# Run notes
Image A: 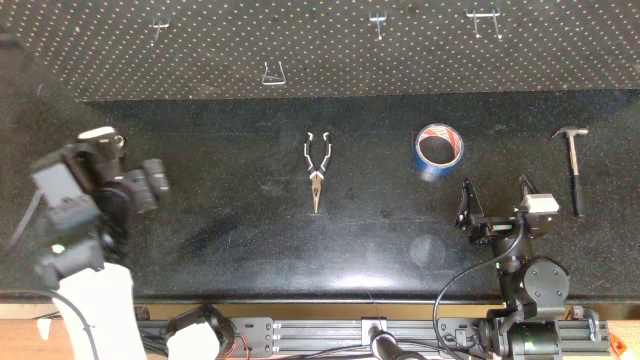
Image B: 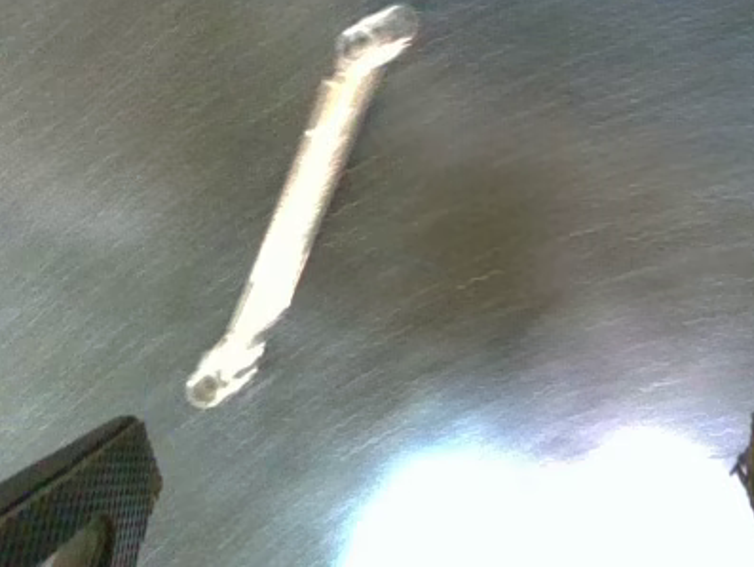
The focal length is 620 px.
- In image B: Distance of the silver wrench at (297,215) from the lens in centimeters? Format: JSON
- {"value_cm": 30.3}
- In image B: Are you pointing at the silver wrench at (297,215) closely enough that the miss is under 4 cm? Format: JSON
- {"value": false}
